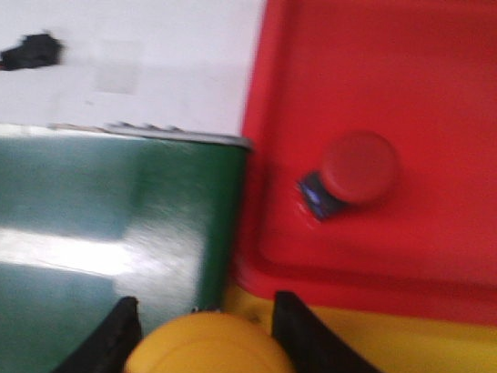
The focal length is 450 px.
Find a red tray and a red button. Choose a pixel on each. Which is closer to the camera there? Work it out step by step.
Red tray: pixel (399, 70), depth ≈ 30.4 cm
Red button: pixel (360, 167), depth ≈ 21.9 cm
Compare the depths: 21.9 < 30.4
Closer: red button
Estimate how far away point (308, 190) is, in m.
0.267
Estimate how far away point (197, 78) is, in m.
0.316
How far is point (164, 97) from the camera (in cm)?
31.6
